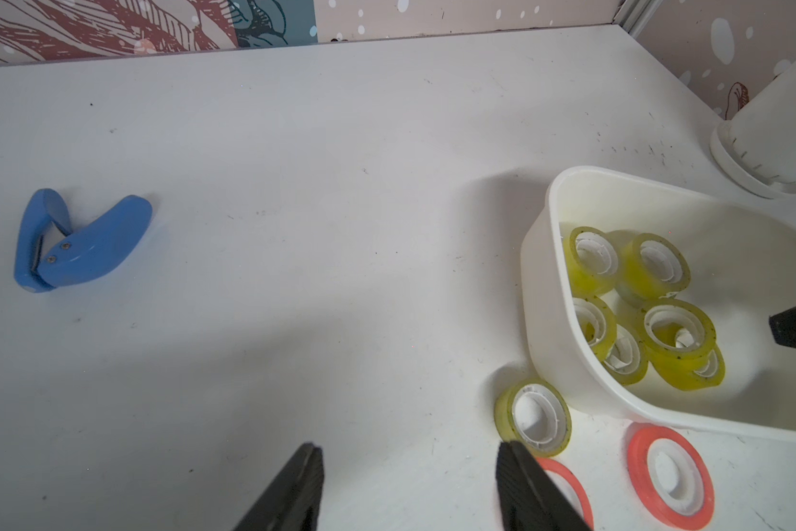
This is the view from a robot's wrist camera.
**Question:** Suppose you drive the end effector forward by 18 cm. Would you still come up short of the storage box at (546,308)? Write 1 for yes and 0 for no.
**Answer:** 0

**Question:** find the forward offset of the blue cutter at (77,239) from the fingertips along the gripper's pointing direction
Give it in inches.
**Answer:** 4.2 in

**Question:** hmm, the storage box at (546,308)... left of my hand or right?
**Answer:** Right

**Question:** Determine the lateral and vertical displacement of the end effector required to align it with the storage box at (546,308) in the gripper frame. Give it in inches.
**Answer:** Right: 3.3 in, then down: 0.9 in

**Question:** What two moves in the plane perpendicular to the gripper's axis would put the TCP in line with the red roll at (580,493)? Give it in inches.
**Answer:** Right: 3.9 in, then down: 4.2 in

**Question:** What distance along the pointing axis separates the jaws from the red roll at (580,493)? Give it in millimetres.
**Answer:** 51 mm

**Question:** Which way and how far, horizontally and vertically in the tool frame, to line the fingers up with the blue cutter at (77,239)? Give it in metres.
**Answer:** Left: 0.187 m, then up: 0.021 m

